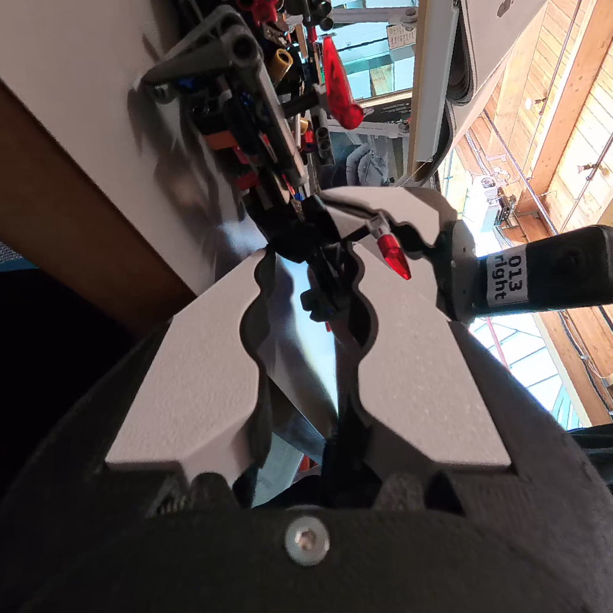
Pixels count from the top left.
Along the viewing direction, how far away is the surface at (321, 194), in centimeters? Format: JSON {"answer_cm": 16.2}
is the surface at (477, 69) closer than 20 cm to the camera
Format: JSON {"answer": false}
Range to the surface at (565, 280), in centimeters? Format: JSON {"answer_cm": 21.3}
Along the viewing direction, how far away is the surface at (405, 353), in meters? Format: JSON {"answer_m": 0.085}
